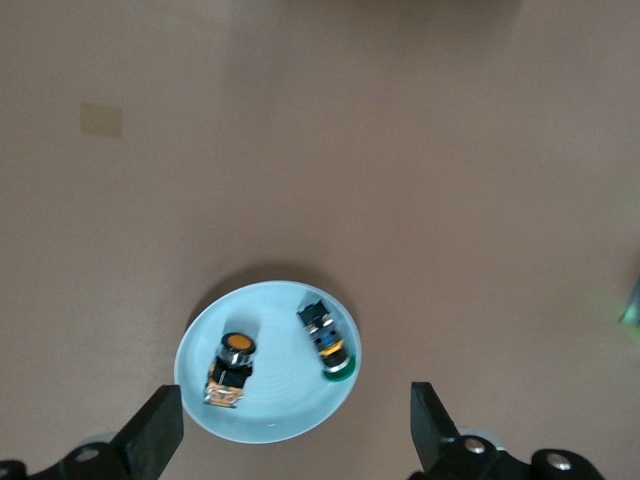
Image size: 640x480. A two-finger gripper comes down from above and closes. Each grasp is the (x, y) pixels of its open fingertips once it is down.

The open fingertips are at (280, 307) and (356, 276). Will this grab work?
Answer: No

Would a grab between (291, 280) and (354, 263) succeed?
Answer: No

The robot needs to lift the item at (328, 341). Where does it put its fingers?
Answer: [[307, 355], [367, 339]]

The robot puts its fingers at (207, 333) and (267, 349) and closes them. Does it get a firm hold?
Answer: Yes

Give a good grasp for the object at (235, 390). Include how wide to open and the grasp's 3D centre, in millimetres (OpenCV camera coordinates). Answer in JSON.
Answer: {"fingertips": [[200, 360], [258, 371]], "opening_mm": 60, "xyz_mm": [-94, 123, 392]}

